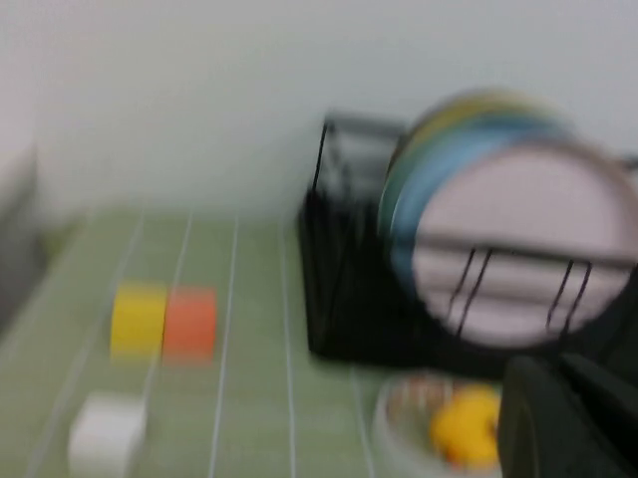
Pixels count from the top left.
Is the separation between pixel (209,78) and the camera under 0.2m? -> no
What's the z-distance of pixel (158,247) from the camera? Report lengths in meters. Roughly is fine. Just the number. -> 0.59
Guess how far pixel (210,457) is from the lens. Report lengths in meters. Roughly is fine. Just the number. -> 0.37
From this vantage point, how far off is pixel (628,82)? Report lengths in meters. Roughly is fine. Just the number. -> 0.66
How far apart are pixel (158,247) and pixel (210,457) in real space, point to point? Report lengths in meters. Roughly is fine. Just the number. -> 0.27
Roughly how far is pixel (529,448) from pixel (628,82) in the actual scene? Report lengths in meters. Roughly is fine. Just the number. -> 0.68
